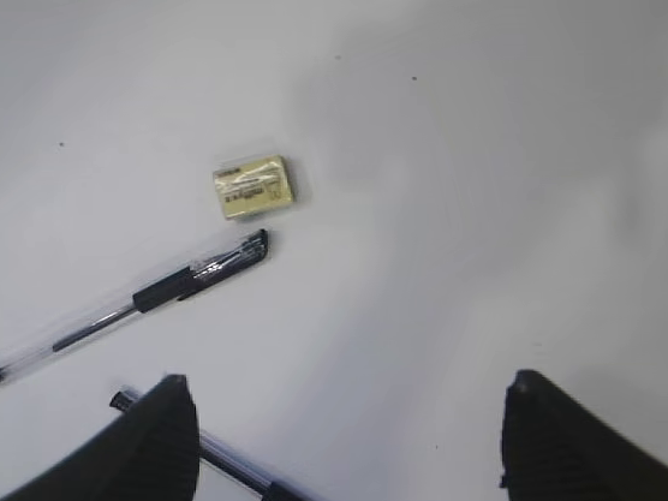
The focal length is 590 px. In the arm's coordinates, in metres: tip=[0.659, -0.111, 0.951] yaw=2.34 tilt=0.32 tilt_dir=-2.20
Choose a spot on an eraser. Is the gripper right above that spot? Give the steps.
Eraser: pixel (255, 188)
Spot straight below the gripper: (360, 282)
Error right in the picture: about -0.047 m
Error up in the picture: about 0.044 m
Picture right, in the arm's axes = (cos(yaw), sin(yaw)) = (cos(2.34), sin(2.34)) = (-0.696, 0.718)
Picture up, in the arm's axes = (-sin(yaw), cos(yaw)) = (-0.718, -0.696)
Move = error right * picture right + error up * picture up = -0.047 * (-0.696, 0.718) + 0.044 * (-0.718, -0.696) = (0.001, -0.064) m
Target = tip + move = (0.659, -0.111) + (0.001, -0.064) = (0.660, -0.175) m
Distance to move = sqrt(0.001^2 + (-0.064)^2) = 0.064 m
Lined up (within 0.02 m)? 0.064 >= 0.02, so no
